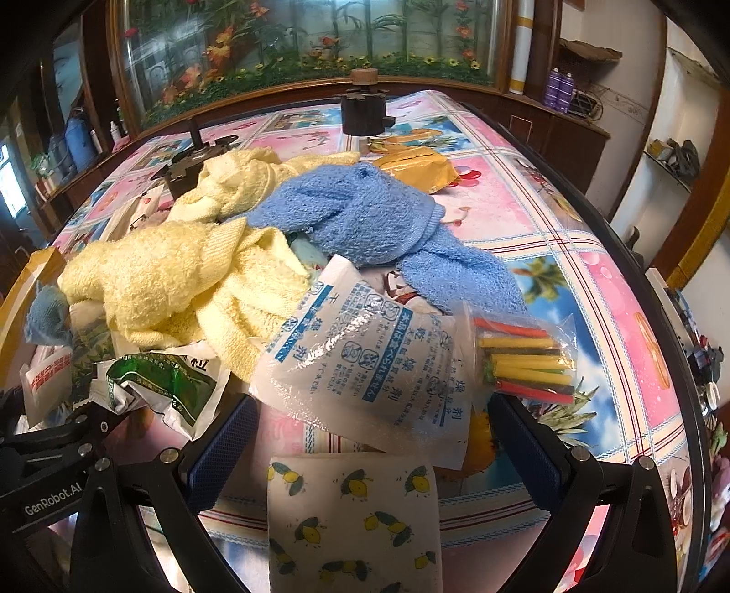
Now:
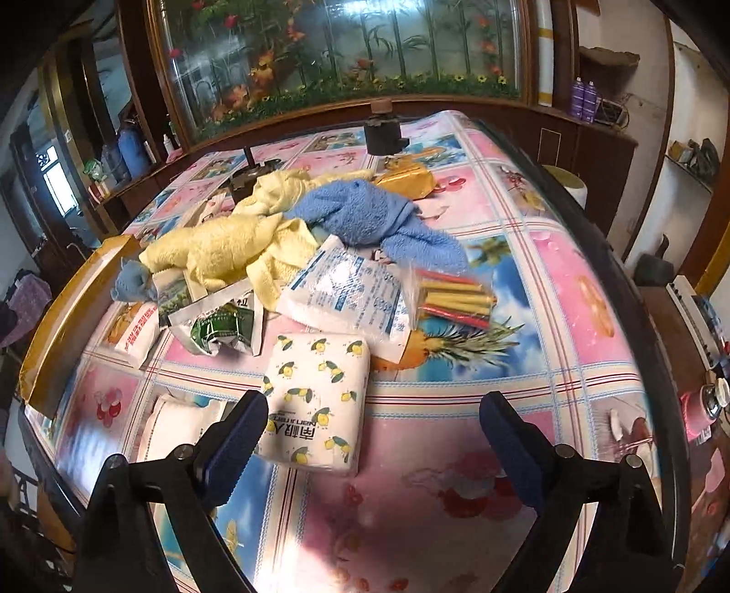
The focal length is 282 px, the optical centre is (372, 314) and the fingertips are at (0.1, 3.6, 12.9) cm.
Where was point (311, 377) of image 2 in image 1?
[357, 541]
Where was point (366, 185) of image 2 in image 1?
[381, 175]
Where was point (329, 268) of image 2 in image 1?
[348, 330]
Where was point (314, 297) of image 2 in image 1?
[324, 379]
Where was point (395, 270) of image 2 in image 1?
[446, 322]
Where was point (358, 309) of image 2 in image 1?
[403, 398]
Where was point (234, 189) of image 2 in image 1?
[172, 180]
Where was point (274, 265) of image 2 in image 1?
[241, 313]
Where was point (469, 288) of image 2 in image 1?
[542, 345]
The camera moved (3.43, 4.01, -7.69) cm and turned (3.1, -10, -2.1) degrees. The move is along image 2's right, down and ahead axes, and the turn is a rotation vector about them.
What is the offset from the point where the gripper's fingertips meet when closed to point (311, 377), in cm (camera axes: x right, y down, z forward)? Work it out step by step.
In image 1: (357, 541)
Lens distortion: too large to triangulate
Estimated depth ≈ 13.7 cm
Right of the camera ≈ -3.1 cm
Down from the camera ≈ 3.2 cm
From the fingertips = (right, down, depth) - fingertips = (-3.1, 3.2, 13.7) - (0.1, 3.6, 12.9) = (-3.2, -0.4, 0.8) cm
Between the fingers? maybe
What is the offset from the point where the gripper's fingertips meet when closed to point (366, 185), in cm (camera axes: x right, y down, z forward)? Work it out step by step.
In image 1: (381, 175)
Lens distortion: small
Without the rotation = (381, 175) rotated by (-3.1, 10, 2.1) degrees = (435, 192)
Disparity in x = 435 - 366 = 69 px
Pixels from centre = 435 - 372 = 63 px
Depth = (focal length · move right - pixels from centre · move ahead) / disparity = (282 · 3.43 - 63 · (-7.69)) / 69 = (967.26 - (-484.47)) / 69 = 1451.73 / 69 = 21.0 cm
Right of the camera ≈ -0.4 cm
Down from the camera ≈ -10.4 cm
From the fingertips = (right, down, depth) - fingertips = (-0.4, -10.4, 21.0) - (0.1, 3.6, 12.9) = (-0.5, -14.0, 8.1) cm
Between the fingers? no
